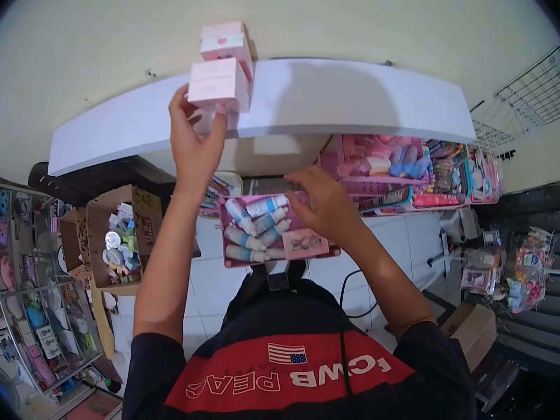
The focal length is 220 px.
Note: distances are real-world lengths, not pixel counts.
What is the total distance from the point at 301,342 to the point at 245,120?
37.1cm

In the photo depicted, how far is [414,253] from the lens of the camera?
1401 mm

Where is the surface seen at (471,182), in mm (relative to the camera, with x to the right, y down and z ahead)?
(927, -123, 723)

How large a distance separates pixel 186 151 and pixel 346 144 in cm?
42.7

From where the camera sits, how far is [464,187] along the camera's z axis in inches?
28.56

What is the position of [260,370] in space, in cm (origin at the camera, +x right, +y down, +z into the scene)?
(-2.4, 20.8, 22.2)

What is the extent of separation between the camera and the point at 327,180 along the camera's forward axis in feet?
1.054

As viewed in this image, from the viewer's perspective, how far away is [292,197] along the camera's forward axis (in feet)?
1.146

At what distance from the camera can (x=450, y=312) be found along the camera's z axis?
925 millimetres

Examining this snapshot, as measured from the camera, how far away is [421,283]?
134.4cm

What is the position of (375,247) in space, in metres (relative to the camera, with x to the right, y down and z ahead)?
(0.150, 0.059, 0.313)

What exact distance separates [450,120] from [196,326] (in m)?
1.625

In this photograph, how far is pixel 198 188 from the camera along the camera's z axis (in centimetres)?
28.6

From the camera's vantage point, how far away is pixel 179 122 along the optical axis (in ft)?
0.838

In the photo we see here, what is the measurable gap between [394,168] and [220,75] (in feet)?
1.707

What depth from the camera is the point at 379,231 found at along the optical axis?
1531mm

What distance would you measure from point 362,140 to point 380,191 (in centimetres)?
35.9

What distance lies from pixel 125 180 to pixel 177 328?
0.706 metres
